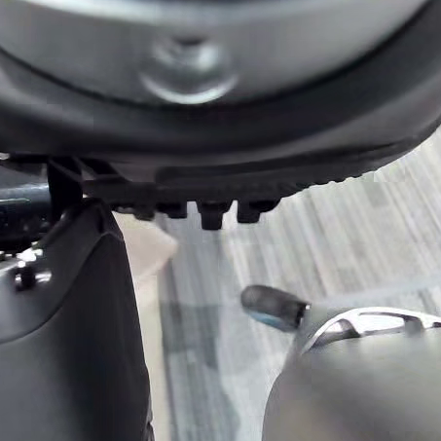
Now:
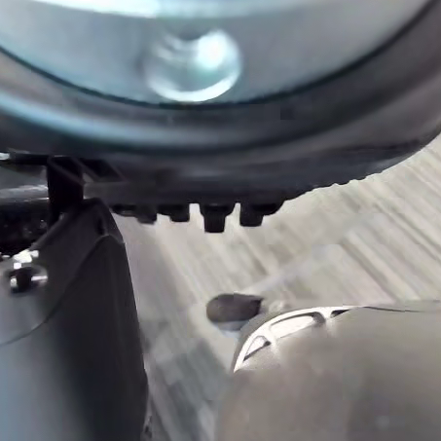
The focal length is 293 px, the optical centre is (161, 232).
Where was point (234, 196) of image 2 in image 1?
on the gripper
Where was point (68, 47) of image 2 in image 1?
moved
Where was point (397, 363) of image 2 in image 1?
out of view
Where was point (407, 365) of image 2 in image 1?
out of view
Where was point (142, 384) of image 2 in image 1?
on the gripper
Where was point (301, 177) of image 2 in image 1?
on the gripper
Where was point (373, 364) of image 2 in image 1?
out of view
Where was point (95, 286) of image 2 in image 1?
on the gripper
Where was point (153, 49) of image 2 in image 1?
moved
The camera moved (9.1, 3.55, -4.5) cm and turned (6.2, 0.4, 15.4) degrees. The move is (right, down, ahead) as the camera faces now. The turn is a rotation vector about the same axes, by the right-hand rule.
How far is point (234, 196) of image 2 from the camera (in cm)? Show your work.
In image 1: it moves with the camera, so can't triangulate
Depth by eye ≈ 7.8 cm
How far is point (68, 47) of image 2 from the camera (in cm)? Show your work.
In image 1: it moved, so can't triangulate
Depth by eye ≈ 4.3 cm
